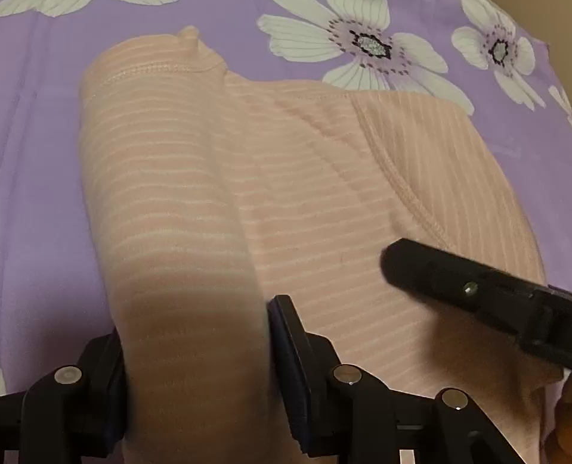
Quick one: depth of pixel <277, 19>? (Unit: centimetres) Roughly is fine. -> ~29 cm.
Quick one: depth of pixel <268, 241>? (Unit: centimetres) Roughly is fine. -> ~13 cm.
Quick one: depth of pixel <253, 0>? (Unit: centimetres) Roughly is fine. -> ~30 cm.
